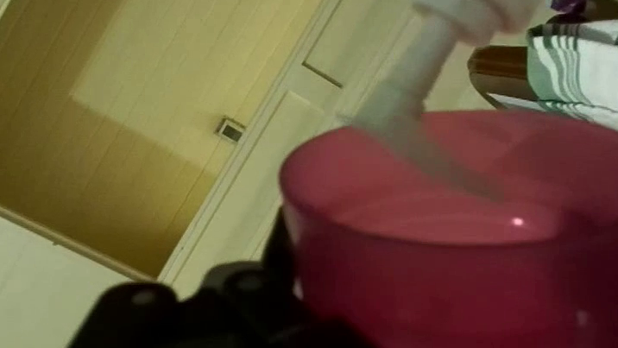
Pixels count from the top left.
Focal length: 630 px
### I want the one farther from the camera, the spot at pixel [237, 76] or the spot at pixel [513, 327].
the spot at pixel [237, 76]

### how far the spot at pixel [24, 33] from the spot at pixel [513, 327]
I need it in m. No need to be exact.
about 2.9 m

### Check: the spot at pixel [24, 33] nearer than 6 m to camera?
yep

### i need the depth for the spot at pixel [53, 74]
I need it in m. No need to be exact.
about 2.7 m

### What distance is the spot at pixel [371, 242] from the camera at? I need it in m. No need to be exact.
about 0.1 m

